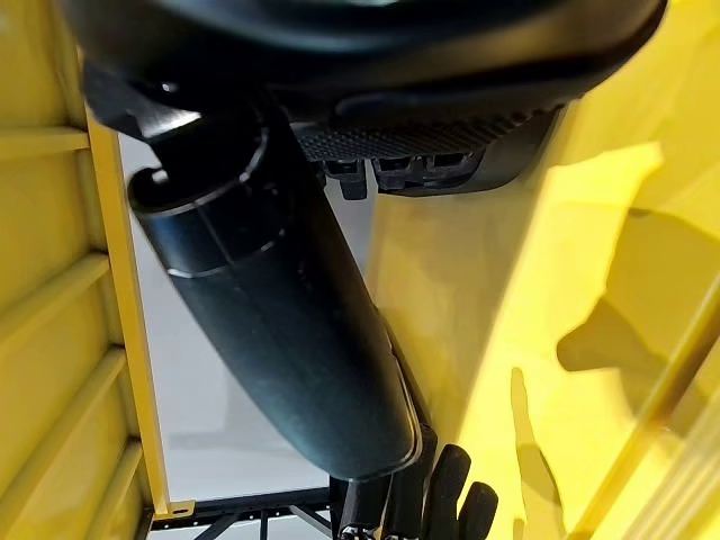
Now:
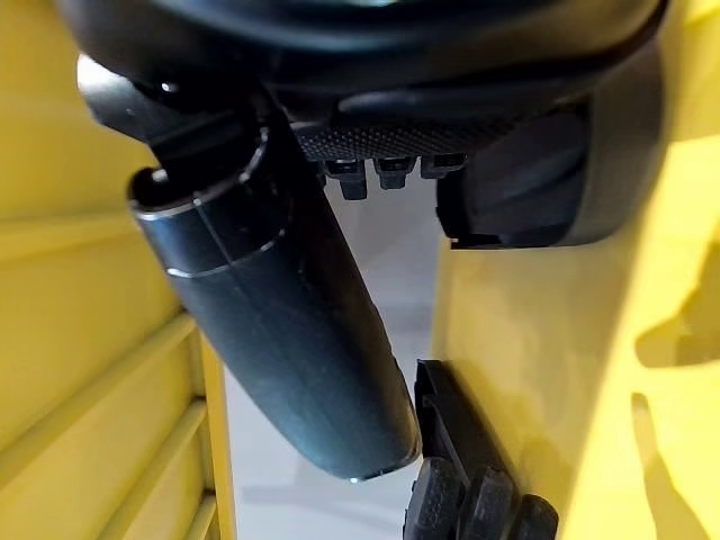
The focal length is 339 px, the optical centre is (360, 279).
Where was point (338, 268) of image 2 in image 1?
on the gripper
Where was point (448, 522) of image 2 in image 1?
hidden
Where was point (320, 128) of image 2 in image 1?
on the gripper
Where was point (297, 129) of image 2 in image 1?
on the gripper
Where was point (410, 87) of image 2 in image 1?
on the gripper
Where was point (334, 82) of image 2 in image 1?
on the gripper
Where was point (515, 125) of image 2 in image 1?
on the gripper
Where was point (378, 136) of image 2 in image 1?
on the gripper
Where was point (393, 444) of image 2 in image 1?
on the gripper
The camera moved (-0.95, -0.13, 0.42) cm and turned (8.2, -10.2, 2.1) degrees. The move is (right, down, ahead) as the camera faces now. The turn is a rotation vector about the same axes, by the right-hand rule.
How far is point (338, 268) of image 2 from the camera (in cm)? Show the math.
Match in image 1: it moves with the camera, so can't triangulate
Estimated depth ≈ 6.8 cm
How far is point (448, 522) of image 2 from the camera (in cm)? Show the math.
Match in image 1: hidden, so can't triangulate
Estimated depth ≈ 14.6 cm
